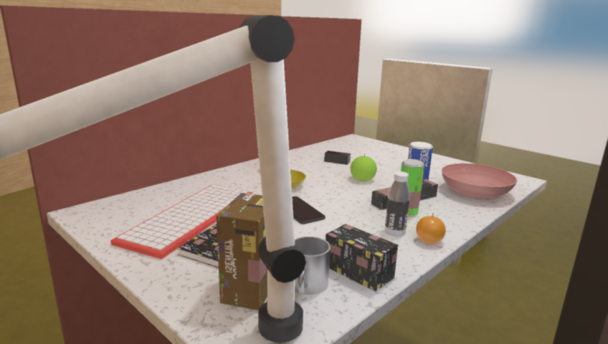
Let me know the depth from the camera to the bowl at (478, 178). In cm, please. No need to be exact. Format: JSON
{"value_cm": 128}
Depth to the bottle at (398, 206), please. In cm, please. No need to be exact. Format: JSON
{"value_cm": 94}
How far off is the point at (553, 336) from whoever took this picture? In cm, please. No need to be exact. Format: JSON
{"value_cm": 202}
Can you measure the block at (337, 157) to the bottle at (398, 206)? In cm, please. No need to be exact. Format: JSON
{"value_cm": 52}
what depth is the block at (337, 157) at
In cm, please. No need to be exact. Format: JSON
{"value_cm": 143}
